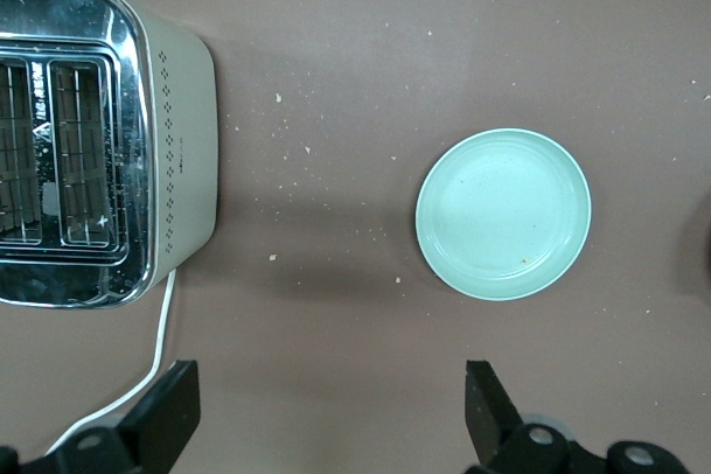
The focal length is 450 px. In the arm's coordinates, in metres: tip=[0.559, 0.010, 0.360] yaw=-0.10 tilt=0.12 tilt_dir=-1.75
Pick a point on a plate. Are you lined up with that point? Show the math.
Plate: at (504, 202)
Spot straight below the gripper: (356, 188)
Gap right in the picture ≈ 0.172 m
Gap up in the picture ≈ -0.020 m
Picture right, in the arm's axes = (cos(yaw), sin(yaw)) = (cos(-0.10), sin(-0.10)) = (0.995, -0.100)
Picture up, in the arm's axes = (-sin(yaw), cos(yaw)) = (0.100, 0.995)
Move = gap right × picture right + gap up × picture up = 0.172 × (0.995, -0.100) + (-0.020) × (0.100, 0.995) = (0.169, -0.037) m
New position = tip + move = (0.559, 0.010) + (0.169, -0.037) = (0.728, -0.027) m
Length of the move = √(0.169² + (-0.037)²) = 0.173 m
Lined up (within 0.02 m)? 0.173 ≥ 0.02, so no
